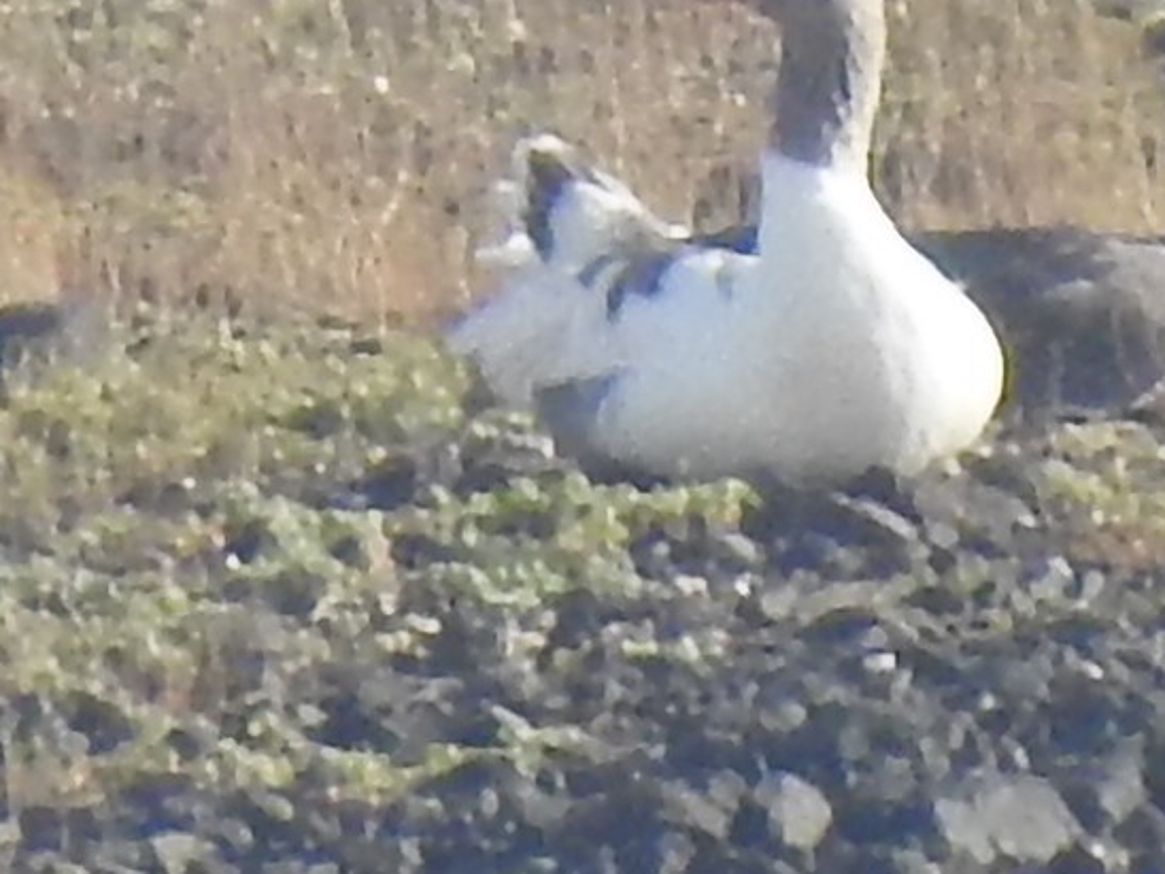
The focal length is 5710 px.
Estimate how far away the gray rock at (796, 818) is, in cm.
680.1
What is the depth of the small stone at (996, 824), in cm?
680.9
